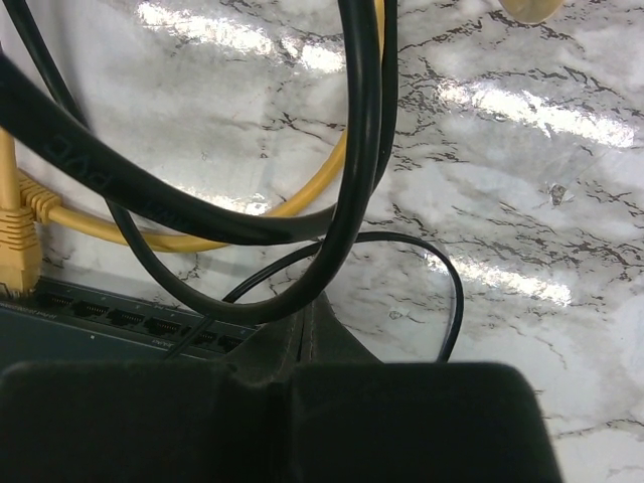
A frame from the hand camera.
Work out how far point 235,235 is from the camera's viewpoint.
6.4 centimetres
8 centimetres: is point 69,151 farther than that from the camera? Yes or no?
No
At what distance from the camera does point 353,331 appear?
15.6 centimetres
